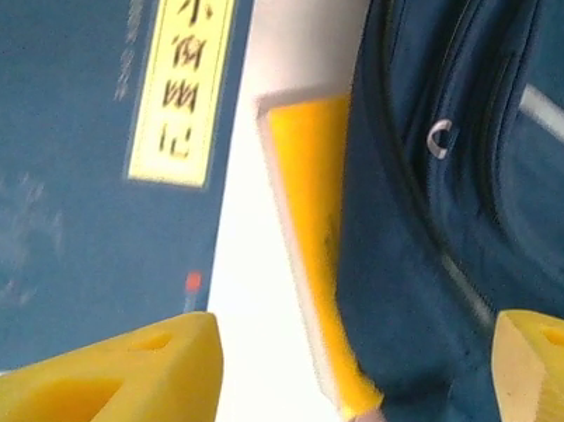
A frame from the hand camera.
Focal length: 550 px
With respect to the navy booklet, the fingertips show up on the right side of the frame.
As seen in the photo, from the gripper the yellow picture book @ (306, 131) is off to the left.
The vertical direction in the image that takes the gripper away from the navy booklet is down.
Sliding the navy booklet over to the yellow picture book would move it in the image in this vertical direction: down.
